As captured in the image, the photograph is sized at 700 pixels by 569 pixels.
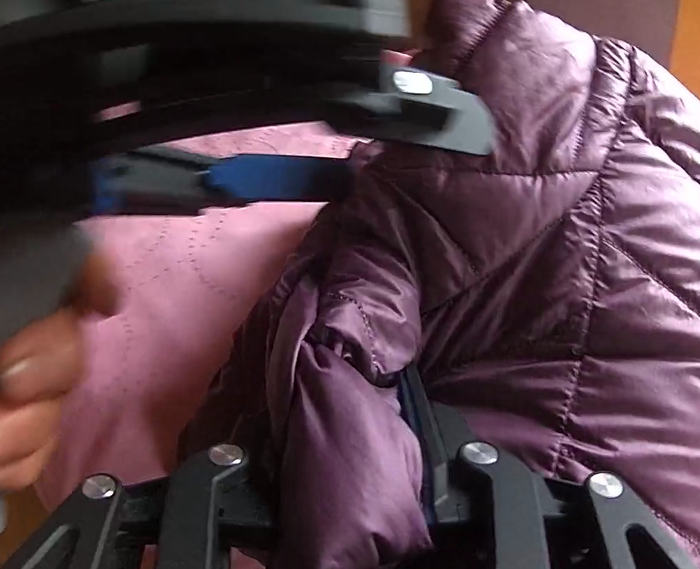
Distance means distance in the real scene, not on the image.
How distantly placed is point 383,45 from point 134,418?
249 mm

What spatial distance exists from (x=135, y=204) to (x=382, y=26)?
0.329ft

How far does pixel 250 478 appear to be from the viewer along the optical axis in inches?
3.23

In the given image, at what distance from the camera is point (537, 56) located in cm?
10.8

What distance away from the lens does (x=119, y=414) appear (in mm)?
226

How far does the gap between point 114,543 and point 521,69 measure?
0.510 feet

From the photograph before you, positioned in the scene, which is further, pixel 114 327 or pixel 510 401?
pixel 114 327

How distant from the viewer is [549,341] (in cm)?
10.3

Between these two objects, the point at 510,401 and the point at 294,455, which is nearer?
the point at 294,455

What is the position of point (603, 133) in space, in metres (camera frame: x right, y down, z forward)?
(0.081, -0.048, 0.111)

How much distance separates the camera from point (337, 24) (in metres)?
0.046

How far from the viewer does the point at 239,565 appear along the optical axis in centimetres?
17.6

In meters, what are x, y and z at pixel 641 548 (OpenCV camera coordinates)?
(0.054, 0.049, 0.053)

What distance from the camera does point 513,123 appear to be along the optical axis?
104 millimetres

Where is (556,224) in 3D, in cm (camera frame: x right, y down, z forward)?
(5.9, -1.7, 10.9)

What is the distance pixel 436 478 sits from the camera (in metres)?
0.077

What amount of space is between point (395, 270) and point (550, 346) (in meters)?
0.047

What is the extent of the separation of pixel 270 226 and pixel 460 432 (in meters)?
0.253

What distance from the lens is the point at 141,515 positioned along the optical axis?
0.067 metres

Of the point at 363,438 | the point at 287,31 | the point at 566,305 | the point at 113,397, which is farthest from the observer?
the point at 113,397

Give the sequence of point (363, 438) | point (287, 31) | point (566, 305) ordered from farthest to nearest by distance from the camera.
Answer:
point (566, 305) → point (363, 438) → point (287, 31)

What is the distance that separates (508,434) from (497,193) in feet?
0.205
